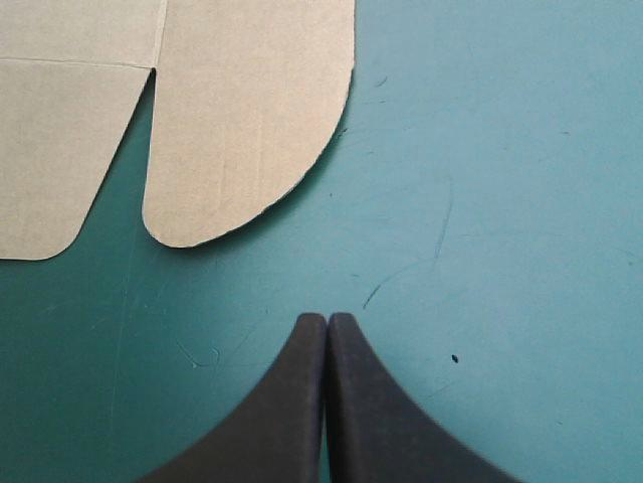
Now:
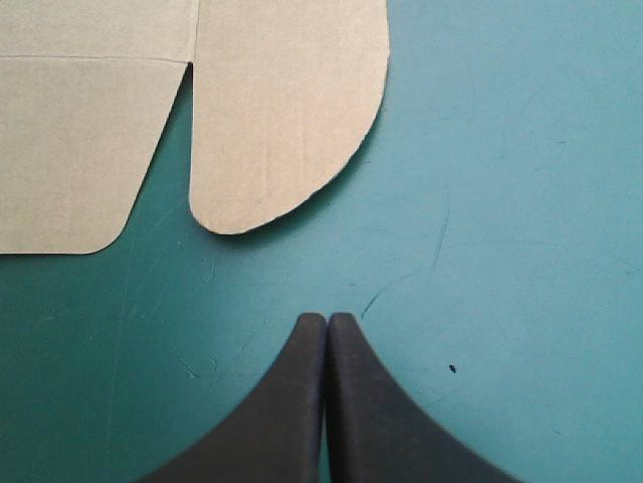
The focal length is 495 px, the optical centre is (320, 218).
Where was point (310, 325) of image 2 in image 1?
on the gripper
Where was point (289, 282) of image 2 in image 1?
[291, 272]
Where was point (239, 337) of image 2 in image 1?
[241, 327]
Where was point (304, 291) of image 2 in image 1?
[306, 281]
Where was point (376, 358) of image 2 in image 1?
on the gripper
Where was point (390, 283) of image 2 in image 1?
[392, 273]
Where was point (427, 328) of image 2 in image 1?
[429, 318]
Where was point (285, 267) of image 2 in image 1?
[287, 257]
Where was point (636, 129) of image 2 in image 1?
[638, 120]
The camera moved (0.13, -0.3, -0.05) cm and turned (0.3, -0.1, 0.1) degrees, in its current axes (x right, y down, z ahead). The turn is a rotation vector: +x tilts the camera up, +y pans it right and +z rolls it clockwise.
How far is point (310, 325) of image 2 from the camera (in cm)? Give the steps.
Same point in image 1: it moves with the camera, so can't triangulate
Depth ≈ 10.9 cm
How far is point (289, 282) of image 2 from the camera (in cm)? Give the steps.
Same point in image 1: (291, 272)
Lens distortion: small
Without the rotation = (291, 272) rotated by (-0.3, 0.1, -0.1) degrees = (292, 275)
Disparity in y = 275 - 282 = -7 px, too small to triangulate
Depth ≈ 21.5 cm
